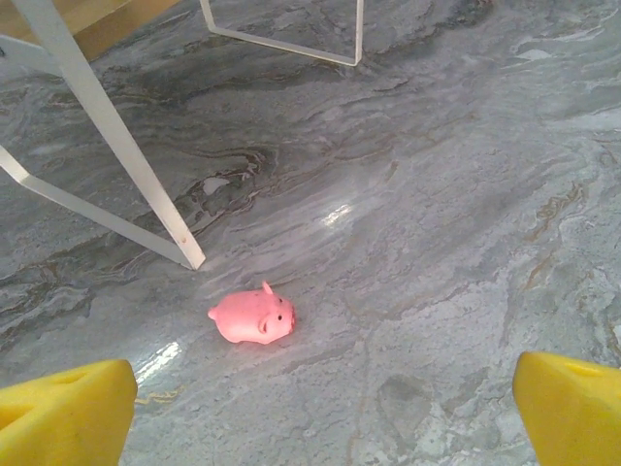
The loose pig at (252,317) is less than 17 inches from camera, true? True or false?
True.
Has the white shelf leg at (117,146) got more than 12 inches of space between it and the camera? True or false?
False.
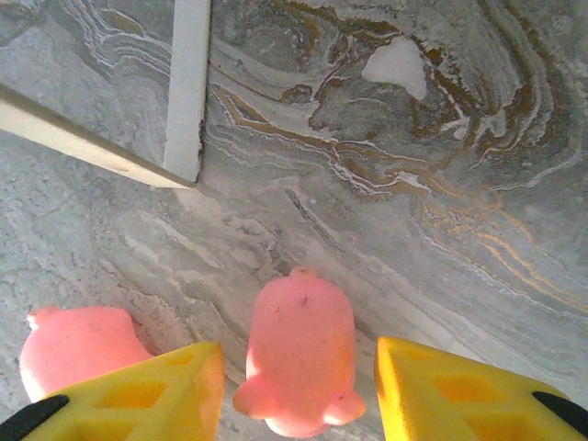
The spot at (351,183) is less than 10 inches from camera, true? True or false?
True.
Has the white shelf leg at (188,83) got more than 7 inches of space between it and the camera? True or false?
False.
